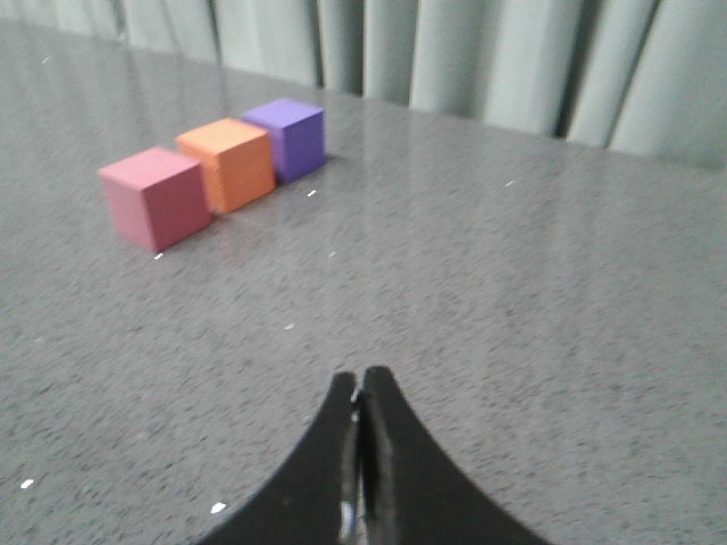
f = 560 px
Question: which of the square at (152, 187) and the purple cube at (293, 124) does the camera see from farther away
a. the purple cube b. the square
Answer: a

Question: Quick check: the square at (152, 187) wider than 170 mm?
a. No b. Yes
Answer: a

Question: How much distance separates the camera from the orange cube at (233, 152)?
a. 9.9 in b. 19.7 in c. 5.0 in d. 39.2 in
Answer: b

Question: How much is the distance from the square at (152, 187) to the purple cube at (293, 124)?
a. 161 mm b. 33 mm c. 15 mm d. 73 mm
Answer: a

